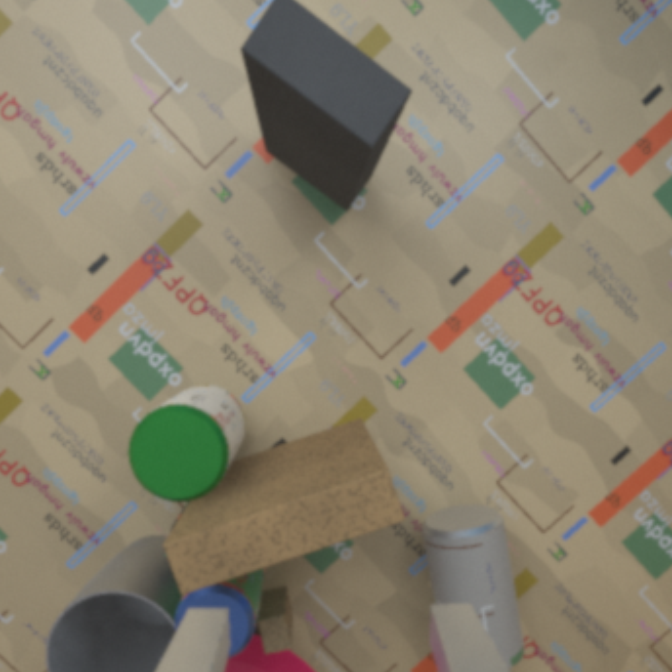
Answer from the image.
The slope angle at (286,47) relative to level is 0 degrees.
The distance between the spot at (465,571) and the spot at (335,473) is 16.9 cm.
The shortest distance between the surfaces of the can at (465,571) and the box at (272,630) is 12.1 cm.
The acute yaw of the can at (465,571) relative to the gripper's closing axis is 80 degrees.
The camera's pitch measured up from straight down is 3 degrees.
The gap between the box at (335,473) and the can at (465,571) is 6.6 cm.
